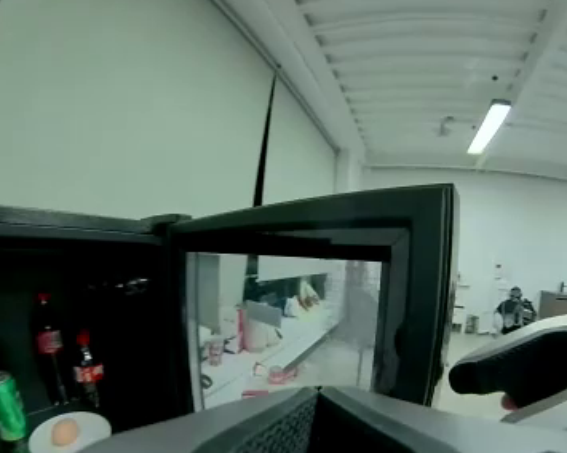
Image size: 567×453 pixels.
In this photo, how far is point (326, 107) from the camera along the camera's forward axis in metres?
2.656

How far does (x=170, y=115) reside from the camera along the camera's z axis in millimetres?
1213

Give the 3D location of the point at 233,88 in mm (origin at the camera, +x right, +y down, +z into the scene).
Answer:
(-359, -972, 1640)

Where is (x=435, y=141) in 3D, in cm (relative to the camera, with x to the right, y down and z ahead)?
(236.1, -145.8, 339.6)

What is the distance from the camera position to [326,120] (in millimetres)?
2922

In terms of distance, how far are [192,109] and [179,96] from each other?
108 millimetres

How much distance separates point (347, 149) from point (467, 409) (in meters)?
3.573

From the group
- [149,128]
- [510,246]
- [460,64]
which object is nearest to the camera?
[149,128]

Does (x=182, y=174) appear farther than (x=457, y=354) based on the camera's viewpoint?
No

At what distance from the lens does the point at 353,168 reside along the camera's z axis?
376.6 cm

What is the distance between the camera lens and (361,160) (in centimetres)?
416.2

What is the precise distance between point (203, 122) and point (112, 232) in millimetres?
1285

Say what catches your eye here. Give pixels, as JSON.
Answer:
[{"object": "plate", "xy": [93, 433]}, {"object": "green can", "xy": [5, 407]}, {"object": "black fridge", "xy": [34, 219]}]

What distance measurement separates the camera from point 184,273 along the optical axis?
1.246 feet

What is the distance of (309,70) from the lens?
2121 millimetres

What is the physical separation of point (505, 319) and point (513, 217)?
1838 millimetres

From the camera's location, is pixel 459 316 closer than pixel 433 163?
Yes

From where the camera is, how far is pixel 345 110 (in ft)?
9.973
